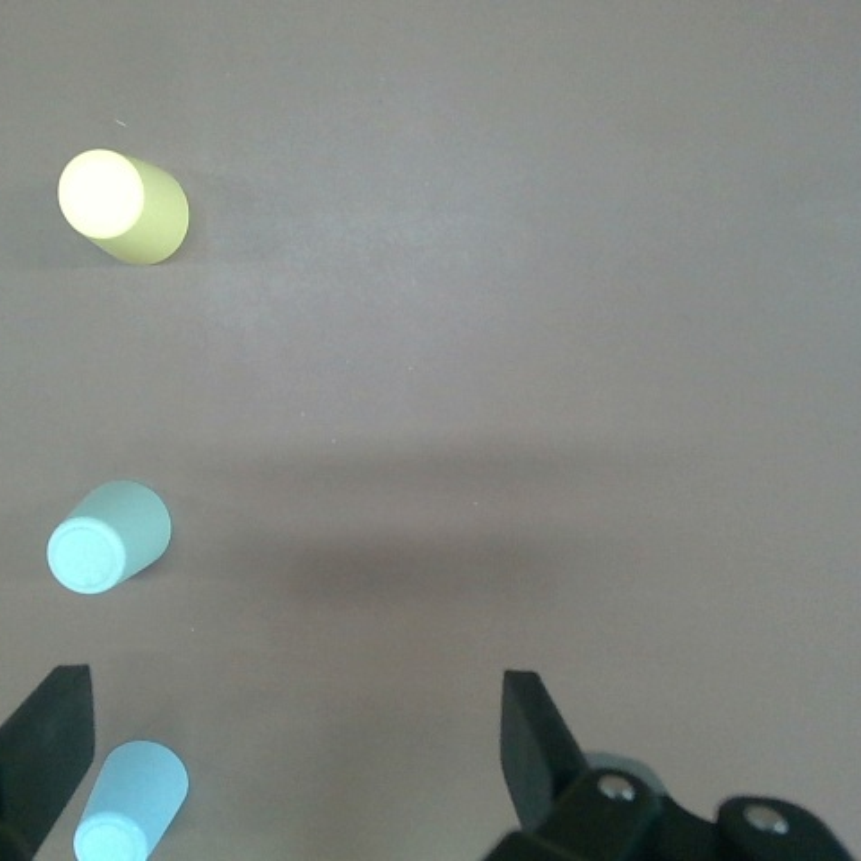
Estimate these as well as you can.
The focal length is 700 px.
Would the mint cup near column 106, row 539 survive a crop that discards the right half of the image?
yes
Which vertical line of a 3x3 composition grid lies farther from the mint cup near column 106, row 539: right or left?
right
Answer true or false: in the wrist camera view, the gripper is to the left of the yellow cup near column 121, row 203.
false
